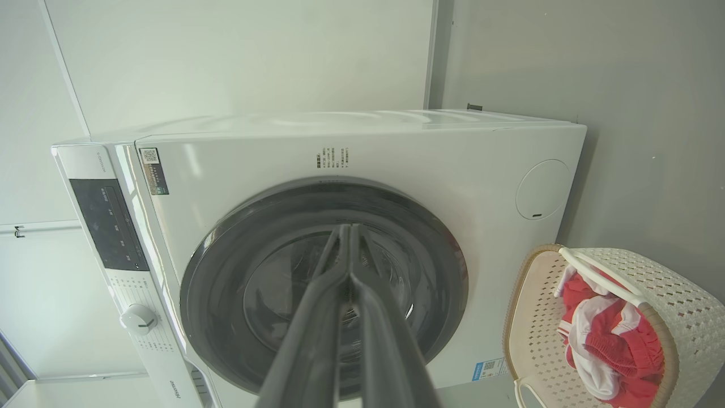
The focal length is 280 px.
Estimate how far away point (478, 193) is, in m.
0.459
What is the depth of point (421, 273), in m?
0.488
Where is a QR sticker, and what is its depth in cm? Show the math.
Pixel: (154, 170)
Edges: (147, 148), (160, 194)
Size in the image = sqrt((160 - 147)**2 + (194 - 148)**2) = 48 px
Real size ~ 6.5 cm
Depth = focal length * real size / size in the image = 280 * 6.5 / 48 = 37.9 cm
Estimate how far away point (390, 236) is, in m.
0.459
